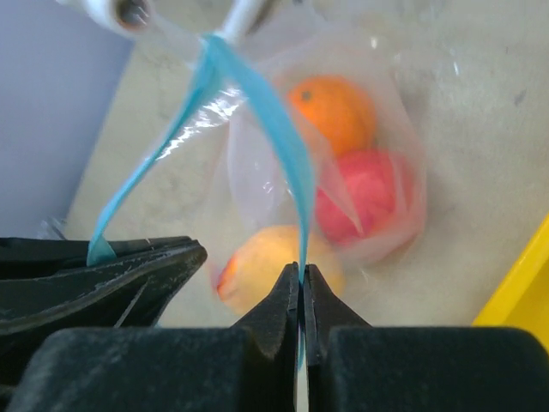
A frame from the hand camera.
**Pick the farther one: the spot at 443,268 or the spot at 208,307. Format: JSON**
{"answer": "spot at 208,307"}

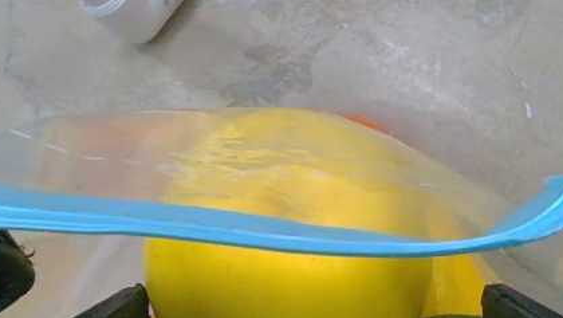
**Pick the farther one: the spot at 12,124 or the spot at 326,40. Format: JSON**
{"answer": "spot at 12,124"}

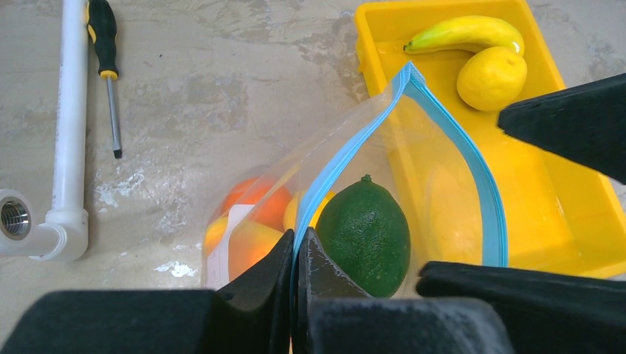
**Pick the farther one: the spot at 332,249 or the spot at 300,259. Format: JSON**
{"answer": "spot at 332,249"}

